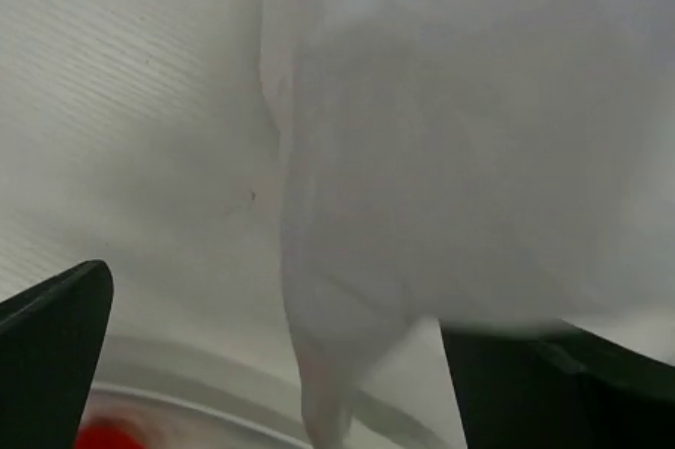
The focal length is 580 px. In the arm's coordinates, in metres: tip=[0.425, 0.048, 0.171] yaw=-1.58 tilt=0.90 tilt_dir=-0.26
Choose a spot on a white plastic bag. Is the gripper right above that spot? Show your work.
White plastic bag: pixel (519, 51)
Going straight down, the gripper lands at: (199, 237)
Gap right in the image ≈ 0.150 m
Gap up in the image ≈ 0.092 m
Image right, in the arm's axes = (cos(yaw), sin(yaw)) = (cos(-1.58), sin(-1.58)) = (-0.009, -1.000)
Image up, in the arm's axes = (-sin(yaw), cos(yaw)) = (1.000, -0.009)
Move = gap right × image right + gap up × image up = 0.150 × (-0.009, -1.000) + 0.092 × (1.000, -0.009) = (0.091, -0.151) m
Goal = tip + move = (0.425, 0.048) + (0.091, -0.151) = (0.516, -0.103) m
Distance to move = √(0.091² + (-0.151)²) = 0.176 m
Lined up (within 0.02 m)? 0.176 ≥ 0.02, so no
